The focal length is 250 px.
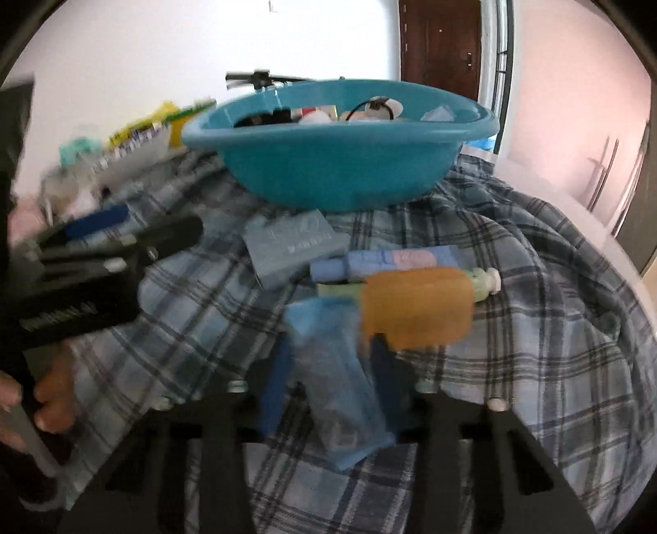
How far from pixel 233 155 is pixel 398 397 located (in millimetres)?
197

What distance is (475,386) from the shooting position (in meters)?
0.110

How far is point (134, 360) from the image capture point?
0.134 meters

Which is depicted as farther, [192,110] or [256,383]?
[192,110]

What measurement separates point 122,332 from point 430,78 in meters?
4.189

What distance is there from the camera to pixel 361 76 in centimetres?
185.5

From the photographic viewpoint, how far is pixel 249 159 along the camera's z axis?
17.2 cm

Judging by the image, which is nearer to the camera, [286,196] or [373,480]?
[373,480]

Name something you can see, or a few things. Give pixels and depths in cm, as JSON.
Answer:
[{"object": "grey-blue box", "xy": [291, 246], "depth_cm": 17.1}, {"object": "green tube", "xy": [485, 283], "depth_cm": 13.4}, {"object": "translucent blue packet", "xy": [340, 403], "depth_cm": 9.8}, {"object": "teal basin", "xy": [328, 173], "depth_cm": 16.8}, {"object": "orange block", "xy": [418, 304], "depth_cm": 11.6}, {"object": "blue tube", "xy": [386, 263], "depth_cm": 16.2}]

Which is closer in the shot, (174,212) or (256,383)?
(256,383)

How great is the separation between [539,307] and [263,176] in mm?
228

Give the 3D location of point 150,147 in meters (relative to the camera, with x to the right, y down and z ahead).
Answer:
(-0.301, -0.216, 0.312)

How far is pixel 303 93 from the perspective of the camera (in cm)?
33.0

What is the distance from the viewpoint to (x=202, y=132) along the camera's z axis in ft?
0.509

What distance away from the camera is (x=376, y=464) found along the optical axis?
0.311ft

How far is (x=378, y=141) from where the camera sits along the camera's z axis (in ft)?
0.394

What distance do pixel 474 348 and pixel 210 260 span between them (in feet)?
0.669

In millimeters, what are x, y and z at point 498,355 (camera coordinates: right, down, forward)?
(99, 47, 115)
